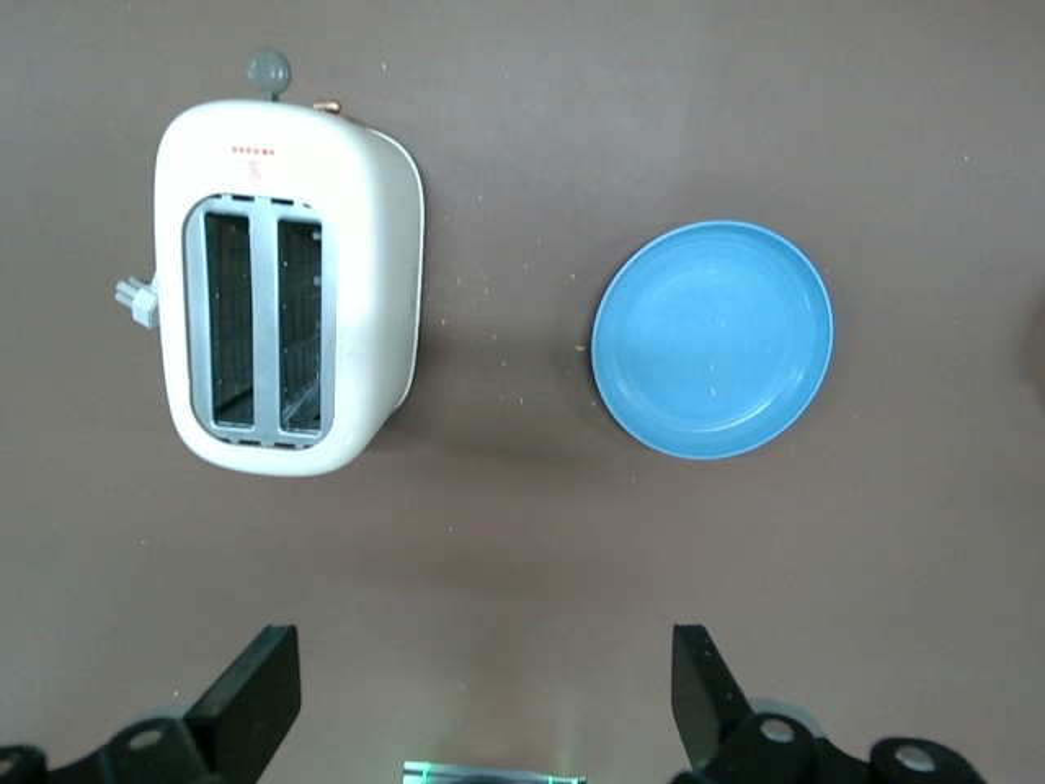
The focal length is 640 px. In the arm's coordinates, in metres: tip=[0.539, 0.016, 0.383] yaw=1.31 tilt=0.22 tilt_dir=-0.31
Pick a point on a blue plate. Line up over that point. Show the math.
Blue plate: pixel (712, 335)
Where the gripper would land: (519, 331)
Error right in the picture: about 0.163 m
Error up in the picture: about -0.006 m
Picture right, in the arm's axes = (cos(yaw), sin(yaw)) = (cos(1.31), sin(1.31)) = (0.258, 0.966)
Picture up, in the arm's axes = (-sin(yaw), cos(yaw)) = (-0.966, 0.258)
Move = error right * picture right + error up * picture up = 0.163 * (0.258, 0.966) + (-0.006) * (-0.966, 0.258) = (0.048, 0.156) m
New position = tip + move = (0.539, 0.016) + (0.048, 0.156) = (0.587, 0.172) m
Distance to move = sqrt(0.048^2 + 0.156^2) = 0.163 m
Lined up to begin with (within 0.02 m)? 0.163 >= 0.02, so no
